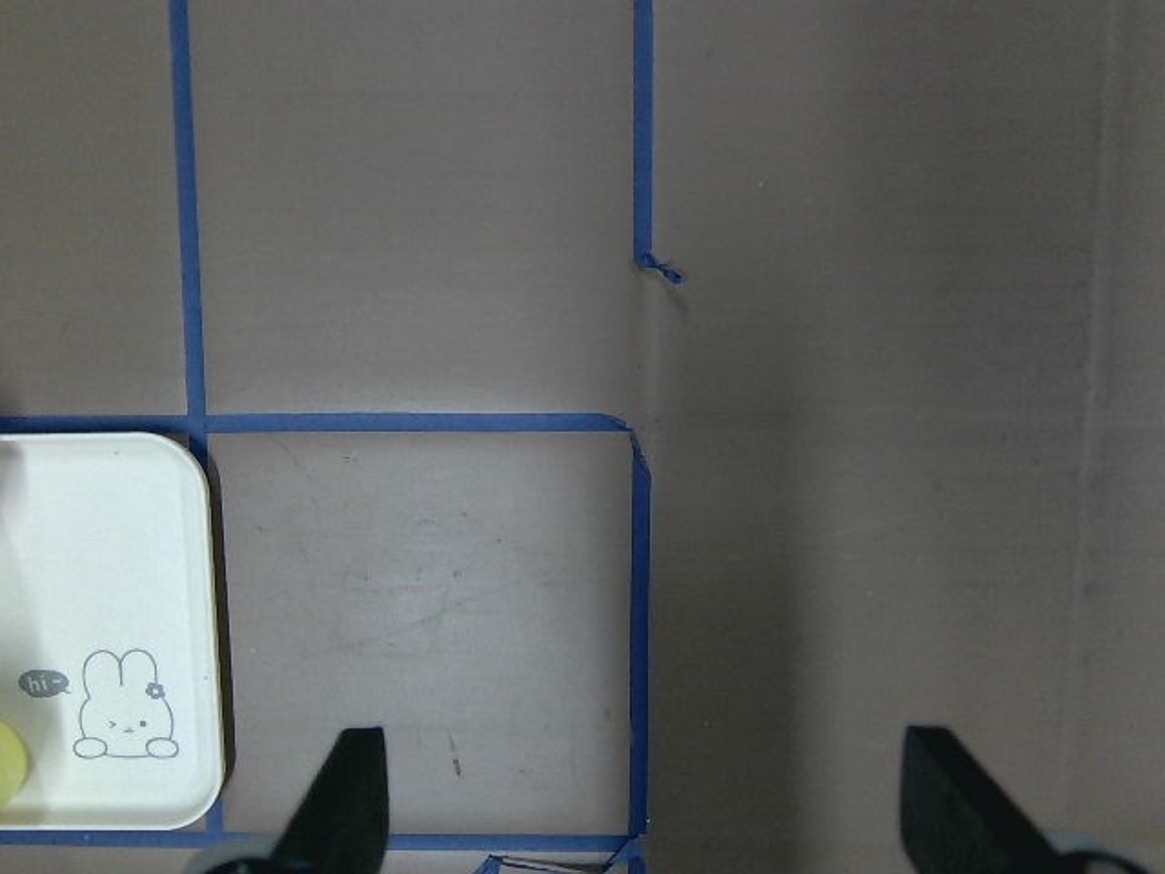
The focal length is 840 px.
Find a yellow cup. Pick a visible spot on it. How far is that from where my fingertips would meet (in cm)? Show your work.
Where the fingertips would meet: at (652, 743), depth ≈ 16.0 cm
Yellow cup: at (13, 760), depth ≈ 46.0 cm
Ahead = object depth - fingertip depth = 46.0 - 16.0 = 30.0 cm
Right of the fingertips ≈ -32.7 cm
Down from the fingertips ≈ 11.8 cm
Straight-line distance = √(ahead² + right² + down²) = √(30.0² + (-32.7)² + 11.8²) = 45.9 cm
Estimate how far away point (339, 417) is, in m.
0.456
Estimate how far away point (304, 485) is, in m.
0.459
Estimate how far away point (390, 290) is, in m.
0.449
